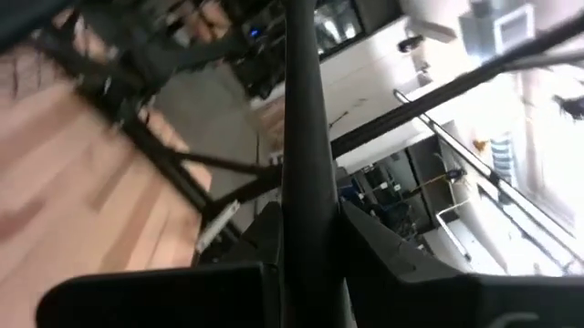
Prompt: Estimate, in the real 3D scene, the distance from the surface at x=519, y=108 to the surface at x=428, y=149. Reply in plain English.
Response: The estimated distance from the surface at x=428, y=149 to the surface at x=519, y=108 is 2.07 m.

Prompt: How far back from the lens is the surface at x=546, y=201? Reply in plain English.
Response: The surface at x=546, y=201 has a depth from the camera of 3.29 m.

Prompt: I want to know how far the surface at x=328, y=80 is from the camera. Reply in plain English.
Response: Along the camera's viewing axis, the surface at x=328, y=80 is 4.95 m out.

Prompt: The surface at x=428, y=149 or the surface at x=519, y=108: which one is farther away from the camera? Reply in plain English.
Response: Of the two, the surface at x=428, y=149 and the surface at x=519, y=108, the farther is the surface at x=428, y=149.

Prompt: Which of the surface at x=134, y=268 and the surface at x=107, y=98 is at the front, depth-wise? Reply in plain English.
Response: Between the surface at x=134, y=268 and the surface at x=107, y=98, the one more in the foreground is the surface at x=134, y=268.

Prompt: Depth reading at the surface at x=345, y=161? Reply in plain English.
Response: The depth of the surface at x=345, y=161 is 5.01 m.

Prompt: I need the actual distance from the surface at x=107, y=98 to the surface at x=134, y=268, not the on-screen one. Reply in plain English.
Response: The real-world distance between the surface at x=107, y=98 and the surface at x=134, y=268 is approximately 0.36 m.

